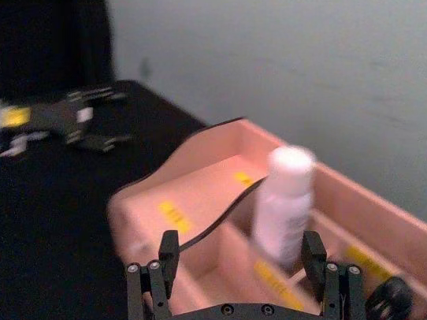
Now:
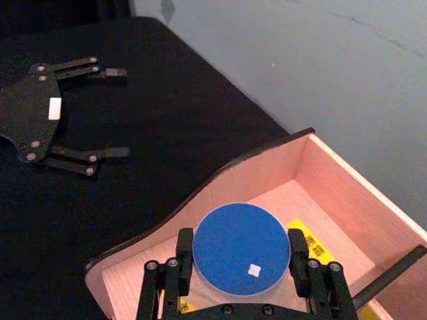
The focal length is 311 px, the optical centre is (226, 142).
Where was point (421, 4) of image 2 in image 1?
[299, 47]
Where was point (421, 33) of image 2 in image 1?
[303, 63]
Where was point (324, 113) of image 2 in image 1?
[262, 126]
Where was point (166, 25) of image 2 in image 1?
[145, 83]
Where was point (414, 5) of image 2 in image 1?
[296, 49]
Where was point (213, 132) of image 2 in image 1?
hidden
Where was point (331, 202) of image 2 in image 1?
[259, 161]
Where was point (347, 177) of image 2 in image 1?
[263, 139]
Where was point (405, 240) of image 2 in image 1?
hidden
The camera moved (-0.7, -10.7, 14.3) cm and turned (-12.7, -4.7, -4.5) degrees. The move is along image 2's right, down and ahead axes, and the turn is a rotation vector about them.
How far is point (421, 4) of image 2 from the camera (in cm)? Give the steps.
Same point in image 1: (299, 47)
Lens distortion: small
Corrected for the turn = (299, 47) rotated by (12.7, 4.7, 4.5) degrees = (347, -31)
Parallax in x = 347 − 421 = -74 px
Pixels from centre = 347 − 226 = 121 px
Depth = (focal length × move right − pixels from centre × move ahead) ÷ parallax = (311 × (-0.7) − 121 × 14.3) ÷ (-74) = (-217.7 − 1730.3) ÷ (-74) = -1948 ÷ (-74) = 26.3 cm
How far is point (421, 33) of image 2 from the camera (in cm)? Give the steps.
Same point in image 1: (303, 63)
Lens distortion: small
Corrected for the turn = (303, 63) rotated by (12.7, 4.7, 4.5) degrees = (348, -11)
Parallax in x = 348 − 421 = -73 px
Pixels from centre = 348 − 226 = 122 px
Depth = (focal length × move right − pixels from centre × move ahead) ÷ parallax = (311 × (-0.7) − 122 × 14.3) ÷ (-73) = (-217.7 − 1744.6) ÷ (-73) = -1962.3 ÷ (-73) = 26.9 cm
